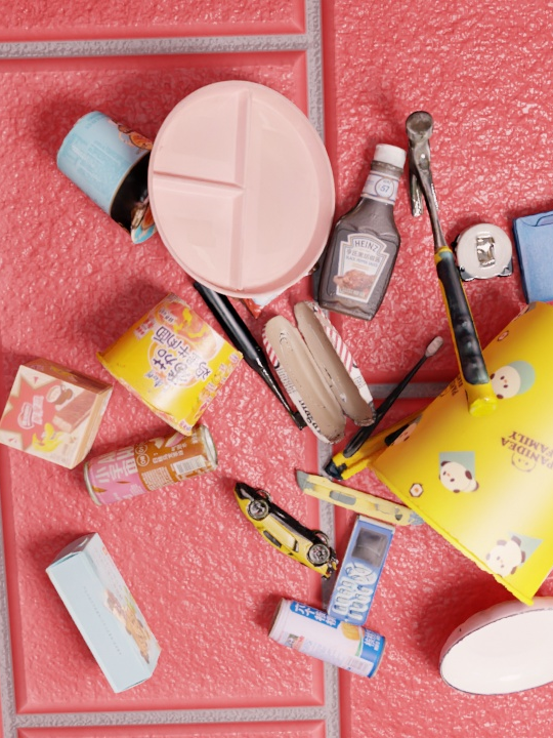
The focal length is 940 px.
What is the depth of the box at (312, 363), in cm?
107.1
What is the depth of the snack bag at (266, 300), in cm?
107.9
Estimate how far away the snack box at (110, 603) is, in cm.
110.6
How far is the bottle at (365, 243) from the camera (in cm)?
106.4
